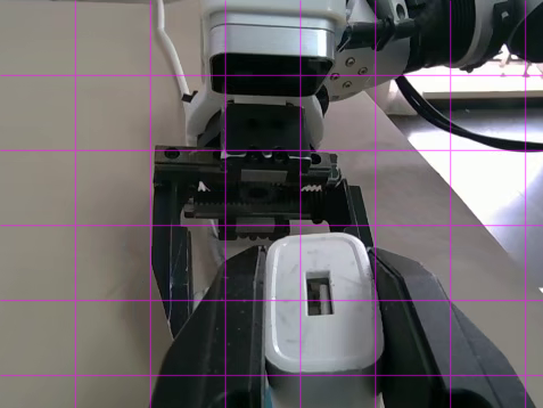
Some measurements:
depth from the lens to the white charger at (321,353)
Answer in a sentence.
The distance from the camera to the white charger at (321,353) is 7.6 cm.

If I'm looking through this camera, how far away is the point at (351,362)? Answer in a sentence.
The point at (351,362) appears at a camera distance of 7.4 cm.

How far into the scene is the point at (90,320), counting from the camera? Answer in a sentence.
In this image, the depth of the point at (90,320) is roughly 19.5 cm.

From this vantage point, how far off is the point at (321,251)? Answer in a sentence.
As far as I can tell, the point at (321,251) is 9.6 cm from the camera.

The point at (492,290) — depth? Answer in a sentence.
In this image, the depth of the point at (492,290) is roughly 22.3 cm.

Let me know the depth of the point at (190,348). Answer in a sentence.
The distance between the lens and the point at (190,348) is 6.5 cm.

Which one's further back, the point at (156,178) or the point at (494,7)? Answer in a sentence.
Of the two, the point at (156,178) and the point at (494,7), the farther is the point at (494,7).

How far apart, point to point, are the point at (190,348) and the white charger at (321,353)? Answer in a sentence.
Taking depth into account, the point at (190,348) and the white charger at (321,353) are 2.3 cm apart.

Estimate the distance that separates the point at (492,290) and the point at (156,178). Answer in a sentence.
In the real scene, the point at (492,290) and the point at (156,178) are separated by 17.1 cm, point to point.

